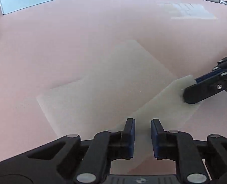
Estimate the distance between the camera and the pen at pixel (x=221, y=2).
44.7 cm
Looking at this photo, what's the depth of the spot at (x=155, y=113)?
19.8 cm
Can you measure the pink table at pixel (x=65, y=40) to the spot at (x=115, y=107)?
15.6 cm
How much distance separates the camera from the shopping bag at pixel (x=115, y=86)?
22.7 cm
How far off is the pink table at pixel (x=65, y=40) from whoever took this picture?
29.4 cm
